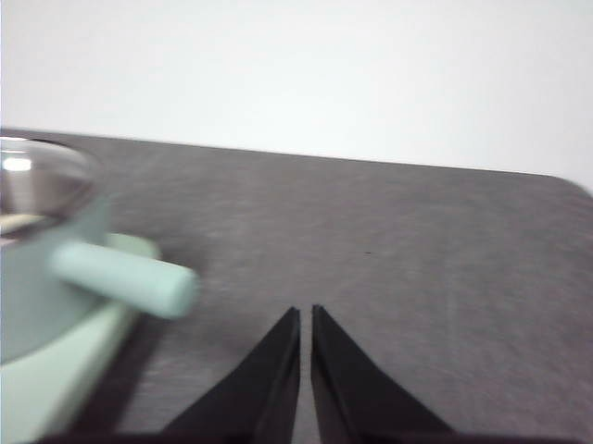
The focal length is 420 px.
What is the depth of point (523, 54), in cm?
63.9
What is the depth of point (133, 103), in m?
0.715
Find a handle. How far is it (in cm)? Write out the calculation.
Pixel: (125, 277)
Edges: (50, 256), (194, 298)
Size in pixels = √((194 − 50)² + (298 − 256)²) = 150 px
Actual size ≈ 8.8 cm
Distance from the camera = focal length × actual size / size in pixels = 420 × 8.8 / 150 = 24.6 cm
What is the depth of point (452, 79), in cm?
66.4
